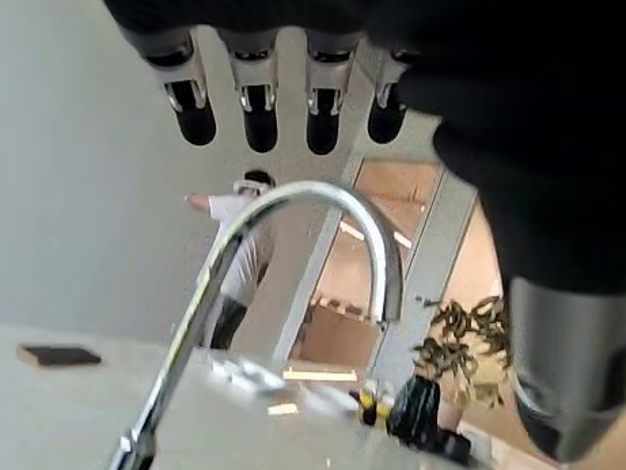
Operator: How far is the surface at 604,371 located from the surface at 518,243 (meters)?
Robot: ~0.03 m
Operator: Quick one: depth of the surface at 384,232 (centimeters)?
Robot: ~18 cm
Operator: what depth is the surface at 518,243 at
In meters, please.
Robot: ~0.07 m
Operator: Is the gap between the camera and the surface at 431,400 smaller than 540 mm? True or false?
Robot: False
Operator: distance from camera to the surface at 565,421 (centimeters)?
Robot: ~8 cm
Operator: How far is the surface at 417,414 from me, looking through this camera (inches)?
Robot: ~36 in
